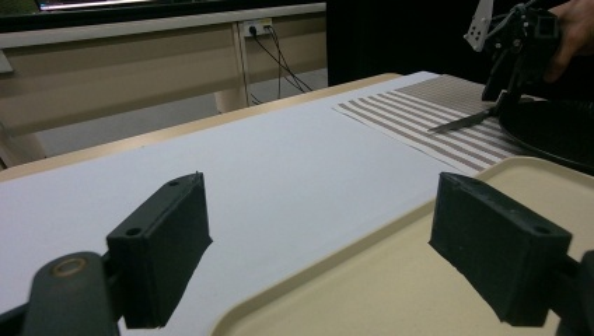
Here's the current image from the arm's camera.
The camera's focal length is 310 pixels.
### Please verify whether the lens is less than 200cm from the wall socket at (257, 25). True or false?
True

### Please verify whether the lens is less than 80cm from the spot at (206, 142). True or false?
True

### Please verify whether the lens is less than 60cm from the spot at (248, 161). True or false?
True

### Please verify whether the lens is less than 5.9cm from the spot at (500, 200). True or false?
False

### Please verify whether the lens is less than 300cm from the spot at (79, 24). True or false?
True

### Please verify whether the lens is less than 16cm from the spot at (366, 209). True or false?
False

